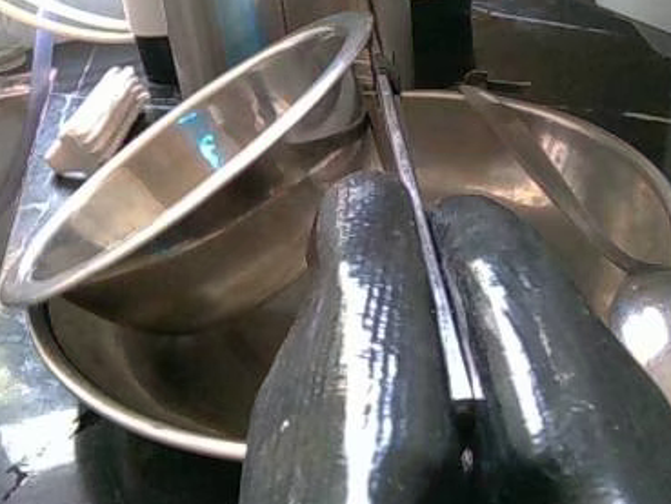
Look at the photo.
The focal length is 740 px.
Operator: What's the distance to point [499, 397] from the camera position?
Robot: approx. 6.3 cm
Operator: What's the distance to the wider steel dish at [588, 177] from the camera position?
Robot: approx. 22.4 cm
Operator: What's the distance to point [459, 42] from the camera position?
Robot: approx. 42.9 cm
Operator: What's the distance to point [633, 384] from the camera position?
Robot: approx. 6.3 cm
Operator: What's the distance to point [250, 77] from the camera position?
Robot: approx. 24.8 cm
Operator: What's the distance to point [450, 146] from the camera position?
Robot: approx. 25.1 cm
